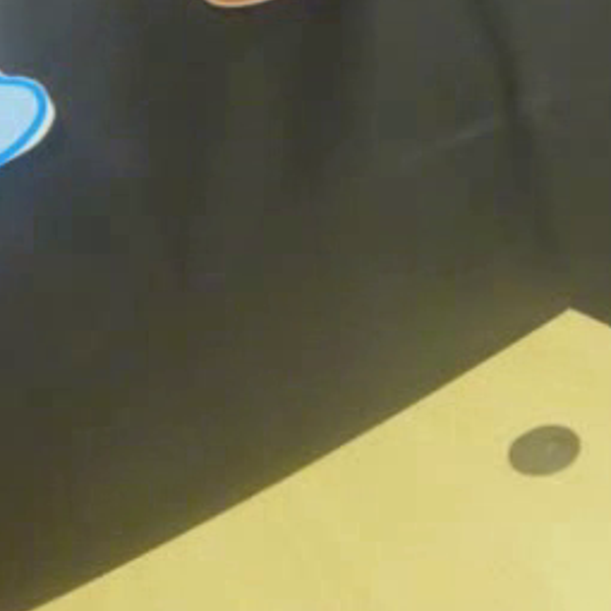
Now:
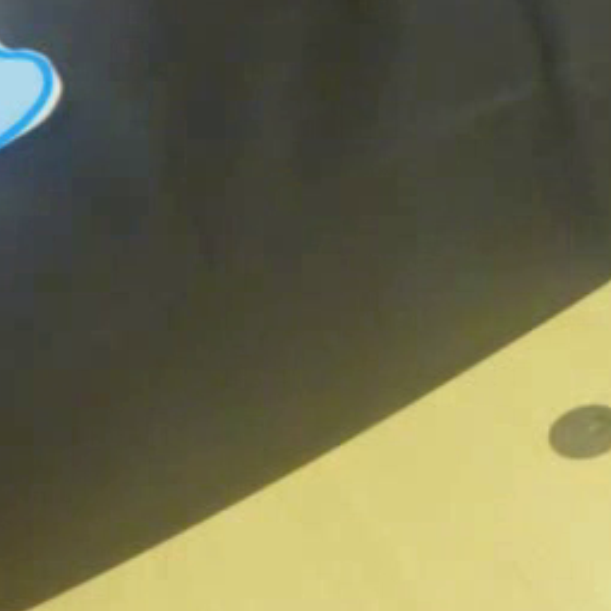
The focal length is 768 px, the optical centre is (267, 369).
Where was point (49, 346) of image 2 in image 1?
[30, 362]
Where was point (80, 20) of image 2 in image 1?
[72, 50]
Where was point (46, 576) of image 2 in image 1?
[21, 590]
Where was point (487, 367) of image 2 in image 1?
[450, 390]
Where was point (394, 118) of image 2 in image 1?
[364, 150]
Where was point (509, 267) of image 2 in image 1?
[471, 293]
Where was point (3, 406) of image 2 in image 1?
out of view
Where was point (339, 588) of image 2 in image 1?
[309, 597]
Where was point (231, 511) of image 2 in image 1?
[202, 527]
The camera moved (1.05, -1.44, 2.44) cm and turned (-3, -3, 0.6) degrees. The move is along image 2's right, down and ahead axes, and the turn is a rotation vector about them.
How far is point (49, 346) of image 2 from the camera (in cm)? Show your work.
In image 1: (30, 362)
Lens distortion: too large to triangulate
Depth by eye ~ 54.8 cm
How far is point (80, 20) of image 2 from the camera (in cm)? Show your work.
In image 1: (72, 50)
Lens distortion: too large to triangulate
Depth by eye ~ 43.9 cm
